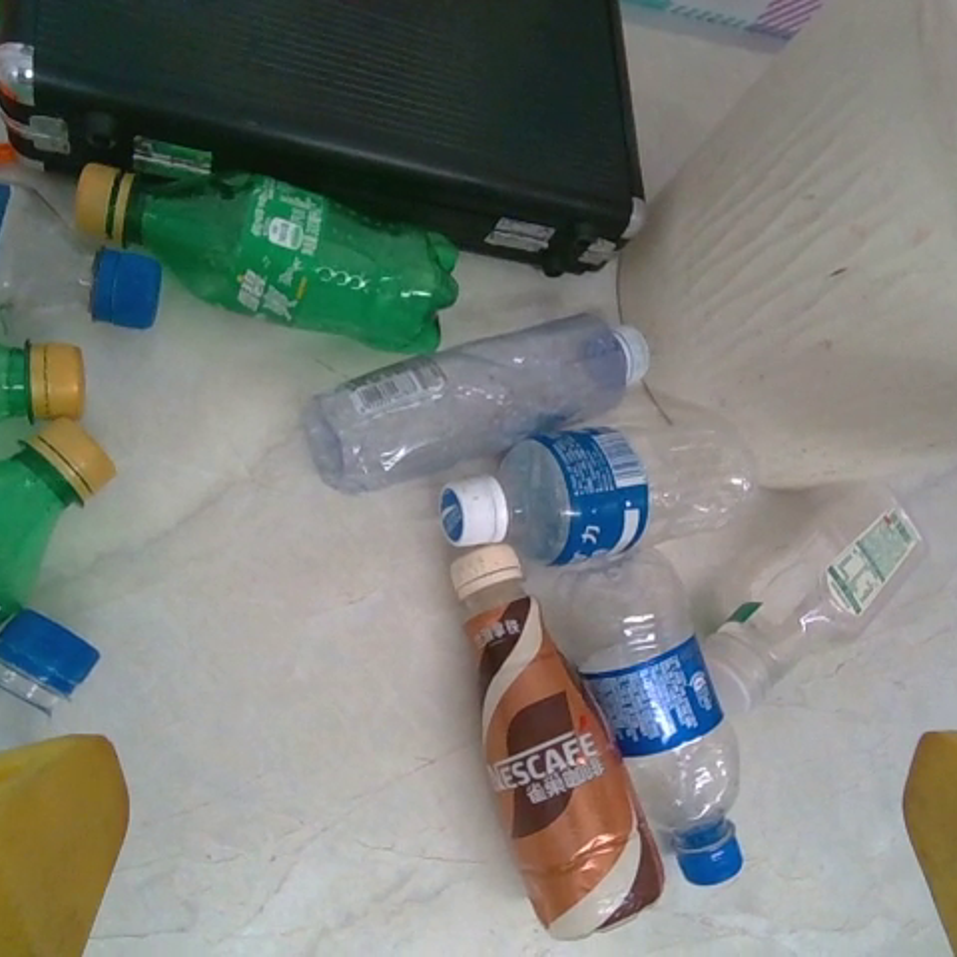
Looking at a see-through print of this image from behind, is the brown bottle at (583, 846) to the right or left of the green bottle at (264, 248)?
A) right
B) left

B) left

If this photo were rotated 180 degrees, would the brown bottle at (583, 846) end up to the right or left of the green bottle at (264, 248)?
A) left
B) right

A) left

